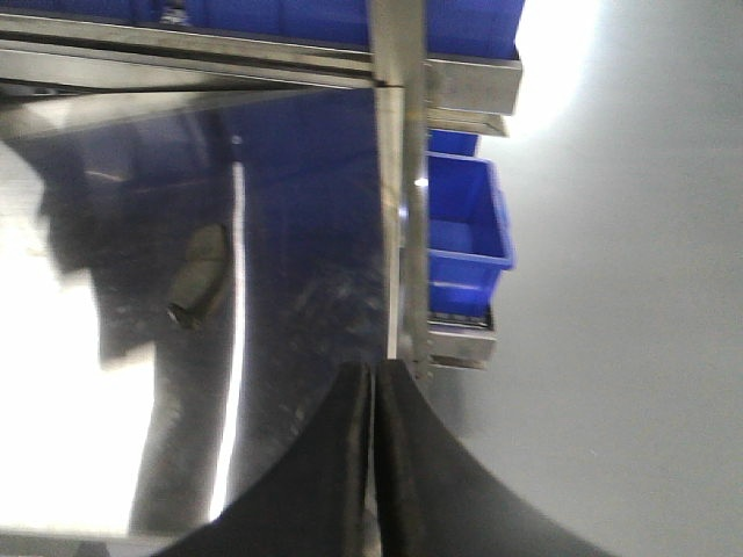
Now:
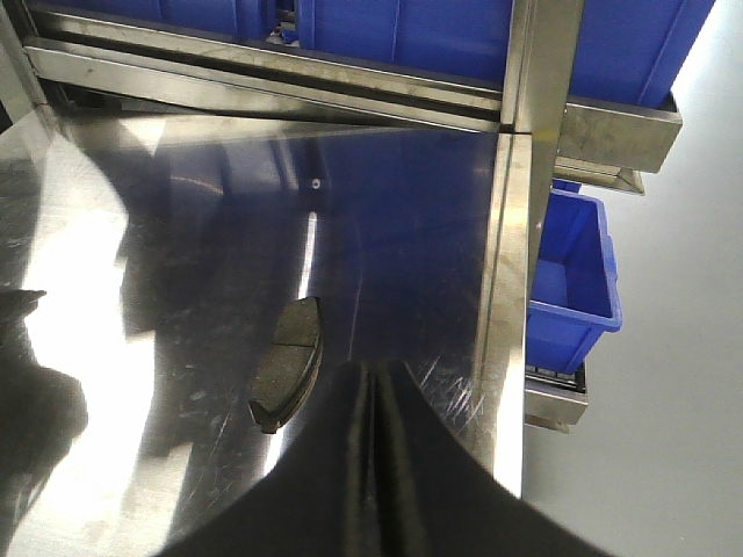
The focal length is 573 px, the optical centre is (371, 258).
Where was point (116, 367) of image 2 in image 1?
[48, 297]
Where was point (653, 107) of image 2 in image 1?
[500, 57]
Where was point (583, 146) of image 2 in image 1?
[449, 96]
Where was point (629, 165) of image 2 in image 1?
[490, 110]
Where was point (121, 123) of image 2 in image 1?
[28, 107]
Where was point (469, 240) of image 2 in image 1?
[352, 172]
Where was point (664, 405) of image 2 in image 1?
[565, 337]
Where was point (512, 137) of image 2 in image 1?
[385, 90]
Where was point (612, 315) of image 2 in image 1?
[504, 254]
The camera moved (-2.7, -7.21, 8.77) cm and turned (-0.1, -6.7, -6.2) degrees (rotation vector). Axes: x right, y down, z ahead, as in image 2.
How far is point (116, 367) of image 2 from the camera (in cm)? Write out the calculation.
Match in image 1: (48, 297)
Lens distortion: small
Corrected for the turn = (48, 297) rotated by (0.1, 6.7, 6.2) degrees = (129, 264)
Parallax in y = 264 - 367 = -103 px
Pixels from centre = 264 - 258 = 6 px
Depth = (focal length * move down - pixels from centre * move ahead) / parallax = (573 * (-7.21) - 6 * 8.77) / (-103) = (-4131.33 - 52.62) / (-103) = -4183.95 / (-103) = 40.6 cm
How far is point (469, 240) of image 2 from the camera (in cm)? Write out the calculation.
Match in image 1: (352, 172)
Lens distortion: small
Corrected for the turn = (352, 172) rotated by (0.1, 6.7, 6.2) degrees = (429, 173)
Parallax in y = 173 - 240 = -67 px
Pixels from centre = 173 - 258 = -85 px
Depth = (focal length * move down - pixels from centre * move ahead) / parallax = (573 * (-7.21) - (-85) * 8.77) / (-67) = (-4131.33 - (-745.45)) / (-67) = -3385.88 / (-67) = 50.5 cm
